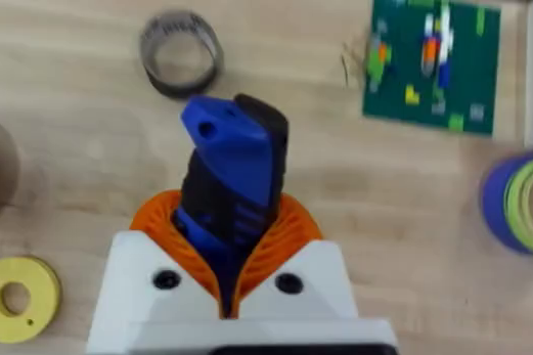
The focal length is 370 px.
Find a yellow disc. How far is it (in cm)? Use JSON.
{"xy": [9, 327], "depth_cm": 39.4}
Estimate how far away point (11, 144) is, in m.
0.428
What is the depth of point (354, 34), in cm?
46.0
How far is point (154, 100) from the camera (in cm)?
44.1
